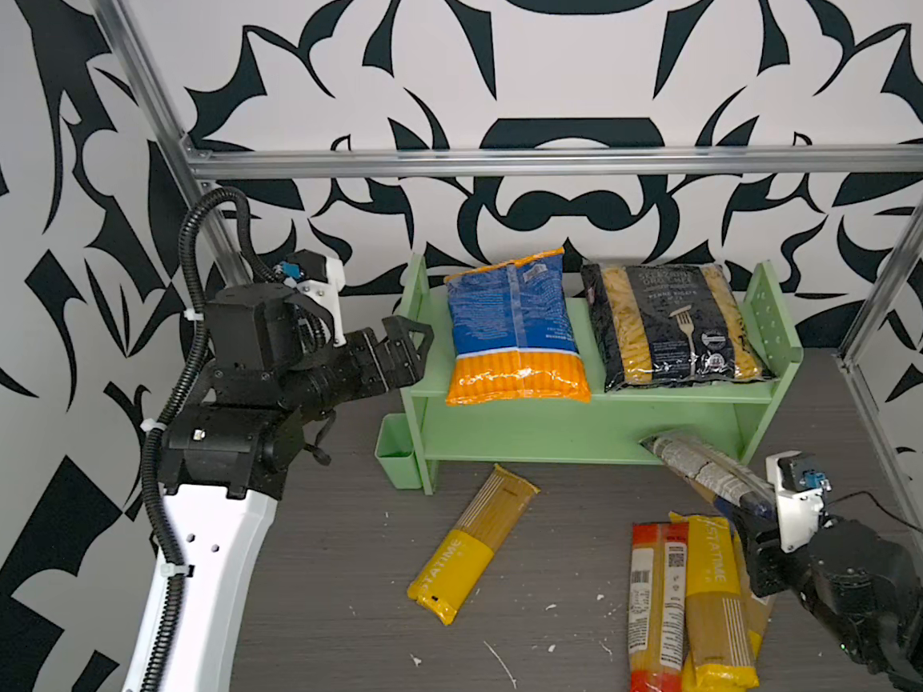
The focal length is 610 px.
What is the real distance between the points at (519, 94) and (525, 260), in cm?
24.0
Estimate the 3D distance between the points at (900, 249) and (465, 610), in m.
0.964
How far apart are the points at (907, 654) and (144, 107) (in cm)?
112.6
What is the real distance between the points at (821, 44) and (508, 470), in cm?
77.2
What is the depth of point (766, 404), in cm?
80.9
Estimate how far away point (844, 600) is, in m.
0.476
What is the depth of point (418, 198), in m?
1.014
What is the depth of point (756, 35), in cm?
82.5
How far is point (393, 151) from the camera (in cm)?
94.5
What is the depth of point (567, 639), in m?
0.870
